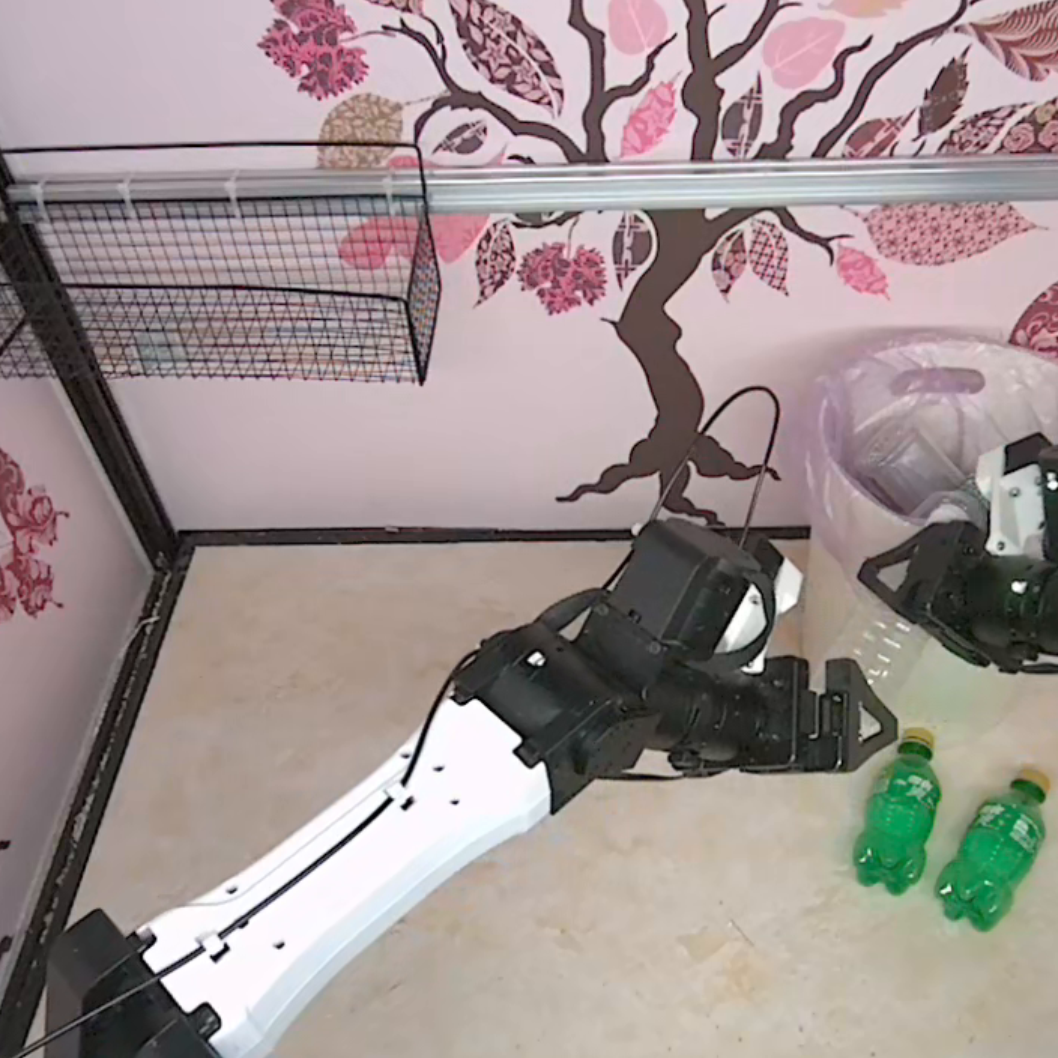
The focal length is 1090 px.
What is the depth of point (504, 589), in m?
1.188
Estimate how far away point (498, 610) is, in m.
1.164
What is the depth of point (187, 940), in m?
0.441
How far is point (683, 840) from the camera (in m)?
1.005
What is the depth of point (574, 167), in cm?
95.2
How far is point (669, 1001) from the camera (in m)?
0.896
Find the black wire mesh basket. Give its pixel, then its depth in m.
(287, 245), 0.950 m
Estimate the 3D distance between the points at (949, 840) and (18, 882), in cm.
83.8
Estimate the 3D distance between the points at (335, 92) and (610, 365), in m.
0.356
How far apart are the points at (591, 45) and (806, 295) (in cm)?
31.1
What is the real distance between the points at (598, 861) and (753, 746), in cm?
37.6
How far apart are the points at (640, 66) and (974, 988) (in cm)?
80.7
